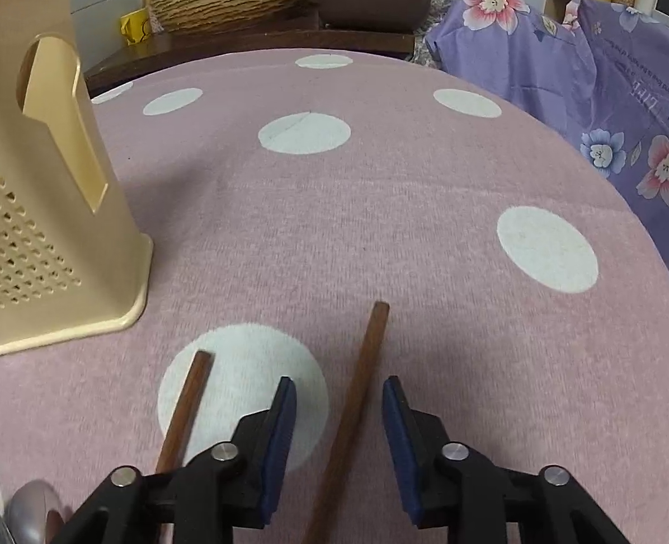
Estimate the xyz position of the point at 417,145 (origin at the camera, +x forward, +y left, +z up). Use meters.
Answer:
(0.239, -0.061, 0.094)

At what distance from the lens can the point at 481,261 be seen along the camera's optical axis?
6.64 inches

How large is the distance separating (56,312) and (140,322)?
47mm

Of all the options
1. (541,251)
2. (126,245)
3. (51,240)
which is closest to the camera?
(51,240)

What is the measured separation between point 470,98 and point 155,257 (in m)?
0.328

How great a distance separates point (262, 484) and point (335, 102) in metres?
0.304

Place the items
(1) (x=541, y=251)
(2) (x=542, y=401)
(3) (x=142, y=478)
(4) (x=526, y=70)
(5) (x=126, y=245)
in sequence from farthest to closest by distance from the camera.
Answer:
(4) (x=526, y=70) > (1) (x=541, y=251) > (5) (x=126, y=245) > (2) (x=542, y=401) > (3) (x=142, y=478)

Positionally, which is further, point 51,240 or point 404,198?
point 404,198

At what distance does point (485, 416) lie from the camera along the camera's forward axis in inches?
4.67

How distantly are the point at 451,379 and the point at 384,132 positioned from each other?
0.637ft

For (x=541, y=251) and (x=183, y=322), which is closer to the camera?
(x=183, y=322)

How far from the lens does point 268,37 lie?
1.728 feet

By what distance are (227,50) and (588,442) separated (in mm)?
735

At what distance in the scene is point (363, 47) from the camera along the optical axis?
1.768 feet

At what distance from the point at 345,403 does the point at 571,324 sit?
4.73 inches

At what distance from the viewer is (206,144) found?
24.8cm

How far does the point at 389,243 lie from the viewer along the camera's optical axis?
176 mm

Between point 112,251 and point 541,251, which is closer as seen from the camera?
point 112,251

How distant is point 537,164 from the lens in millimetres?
234

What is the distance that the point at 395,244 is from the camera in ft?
0.576

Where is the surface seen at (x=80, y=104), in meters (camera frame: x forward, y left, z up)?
(0.102, 0.105, 0.073)

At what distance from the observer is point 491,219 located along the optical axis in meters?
0.189

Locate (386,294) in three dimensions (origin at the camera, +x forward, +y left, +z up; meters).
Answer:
(0.156, -0.024, -0.010)
